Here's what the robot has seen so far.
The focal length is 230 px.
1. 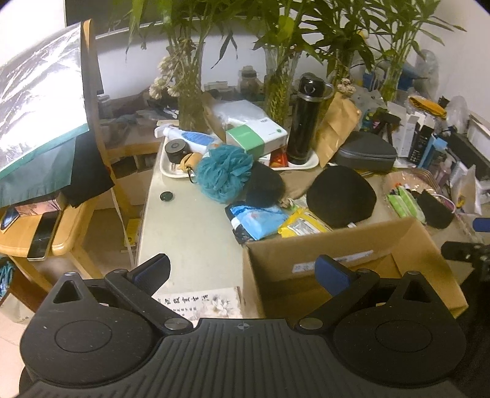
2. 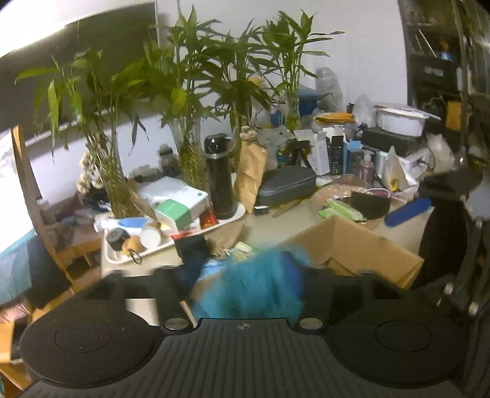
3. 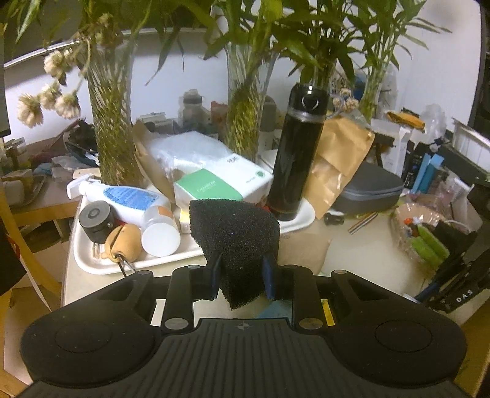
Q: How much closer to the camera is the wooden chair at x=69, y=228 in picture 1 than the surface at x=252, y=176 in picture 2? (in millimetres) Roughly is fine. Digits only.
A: 233
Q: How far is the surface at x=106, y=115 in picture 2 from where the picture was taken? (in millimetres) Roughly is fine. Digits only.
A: 518
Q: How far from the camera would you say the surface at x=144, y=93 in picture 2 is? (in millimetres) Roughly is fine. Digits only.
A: 558
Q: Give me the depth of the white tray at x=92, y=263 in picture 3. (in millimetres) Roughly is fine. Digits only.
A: 266
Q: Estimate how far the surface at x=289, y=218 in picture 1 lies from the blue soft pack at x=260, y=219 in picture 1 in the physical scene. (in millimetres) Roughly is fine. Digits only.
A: 59
